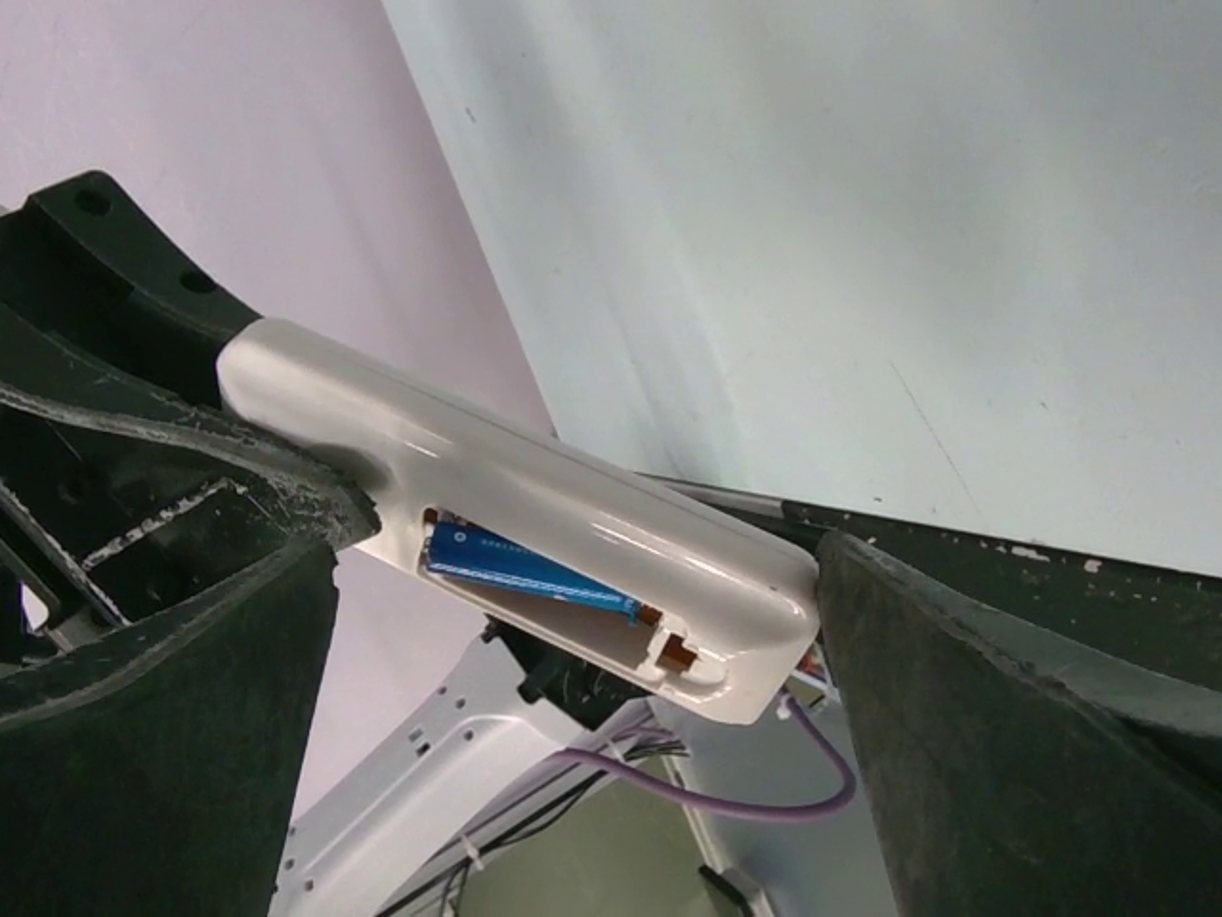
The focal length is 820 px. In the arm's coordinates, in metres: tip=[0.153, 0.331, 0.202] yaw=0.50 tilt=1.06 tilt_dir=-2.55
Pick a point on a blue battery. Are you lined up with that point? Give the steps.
Blue battery: pixel (474, 554)
Going straight down, the gripper lands at: (1220, 236)
Error right in the image ~ -0.014 m
Error up in the image ~ -0.009 m
Image right, in the arm's axes = (cos(yaw), sin(yaw)) = (cos(0.50), sin(0.50)) = (0.878, 0.479)
Image up, in the arm's axes = (-sin(yaw), cos(yaw)) = (-0.479, 0.878)
Move = error right * image right + error up * image up = -0.014 * (0.878, 0.479) + (-0.009) * (-0.479, 0.878) = (-0.008, -0.015) m
New position = tip + move = (0.153, 0.331) + (-0.008, -0.015) = (0.145, 0.316) m
Distance to move = sqrt((-0.008)**2 + (-0.015)**2) = 0.017 m
Lined up (within 0.02 m)? 0.017 < 0.02, so yes
